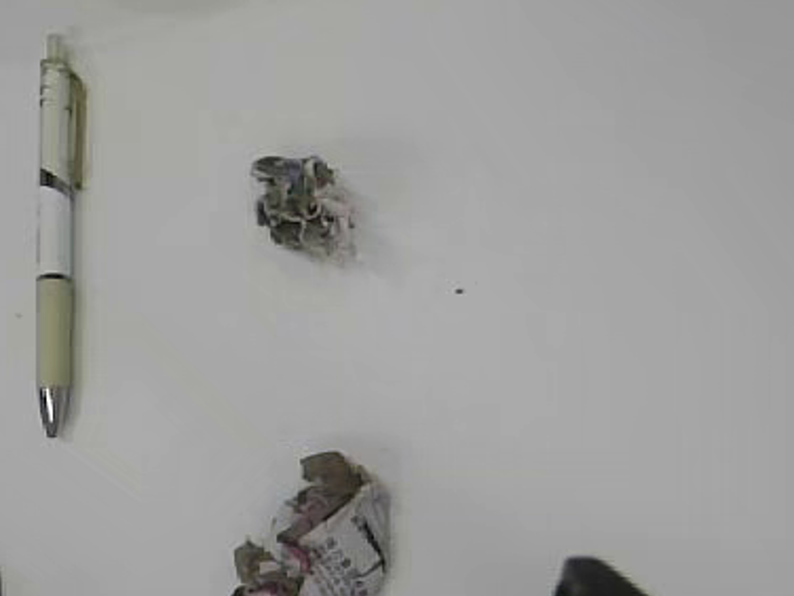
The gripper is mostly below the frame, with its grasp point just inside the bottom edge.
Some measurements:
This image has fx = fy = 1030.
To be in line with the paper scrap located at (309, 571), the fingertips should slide 1.3 cm right.
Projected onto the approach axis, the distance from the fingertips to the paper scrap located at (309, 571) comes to 14.7 cm.
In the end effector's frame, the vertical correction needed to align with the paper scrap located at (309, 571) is 10.0 cm down.
